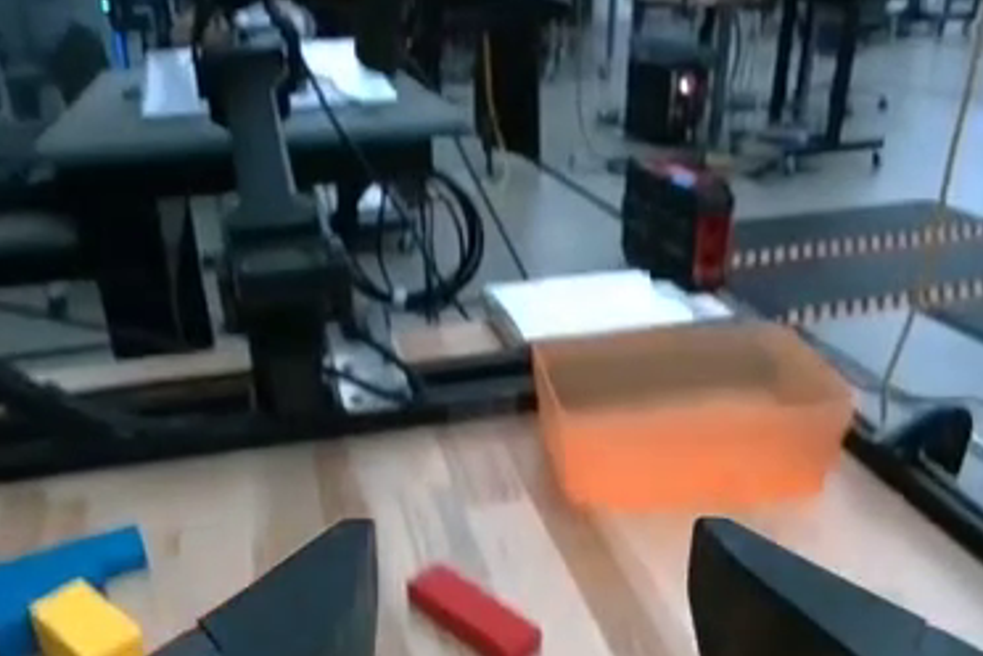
Operator: The blue block located at (11,583) would fall on which page of a book spread, right or left, if the image is printed as-is?
Robot: left
Operator: Do you agree or disagree: the gripper isn't to the right of the yellow block located at (88,633) in the wrist camera image.
Robot: disagree
Operator: In a horizontally flipped, selfie-style version of this photo, is the yellow block located at (88,633) on the left or right?
Robot: right
Operator: Does a rightward nudge carry the blue block located at (11,583) toward the centre or away from the centre of the image?
Robot: toward the centre
